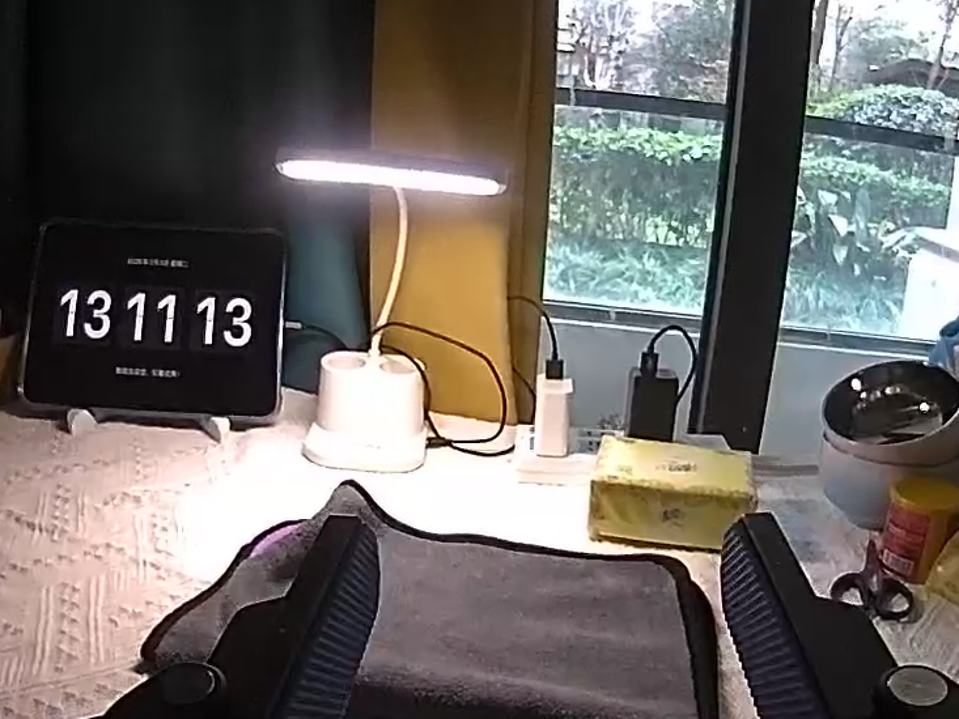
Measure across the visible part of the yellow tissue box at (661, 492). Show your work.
Physical span ~ 11.9 cm
Edge pixels: (590, 485), (754, 503)
Span in pixels = sqrt((754 - 590)**2 + (503 - 485)**2) = 165 px
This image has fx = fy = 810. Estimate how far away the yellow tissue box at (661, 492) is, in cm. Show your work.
Distance from the camera = focal length * physical span / span in pixels = 810 * 11.9 / 165 = 58.4 cm
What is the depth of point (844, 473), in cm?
59.9
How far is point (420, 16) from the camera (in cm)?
62.4
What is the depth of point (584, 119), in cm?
226.6
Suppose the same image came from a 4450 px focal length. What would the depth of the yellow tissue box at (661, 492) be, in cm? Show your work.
Distance from the camera = focal length * physical span / span in pixels = 4450 * 11.9 / 165 = 320.9 cm
